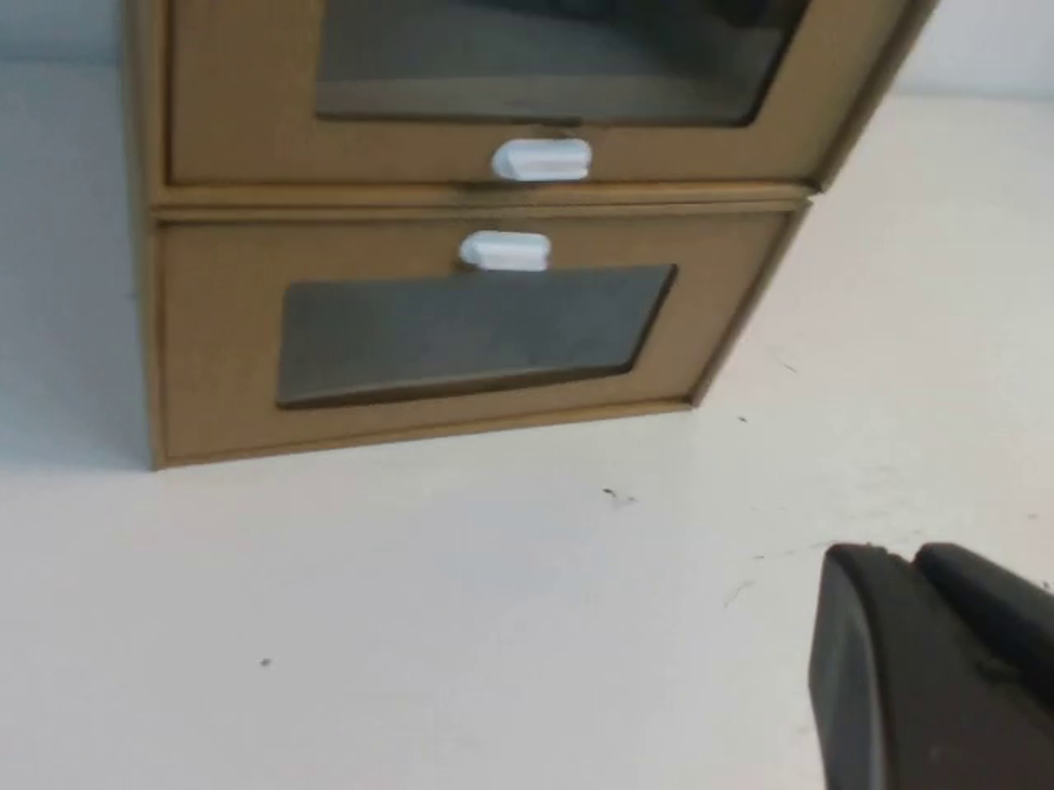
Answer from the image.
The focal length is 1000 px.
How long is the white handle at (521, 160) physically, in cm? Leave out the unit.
3.3

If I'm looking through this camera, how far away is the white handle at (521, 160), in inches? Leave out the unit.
12.8

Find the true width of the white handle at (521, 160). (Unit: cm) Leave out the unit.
1.3

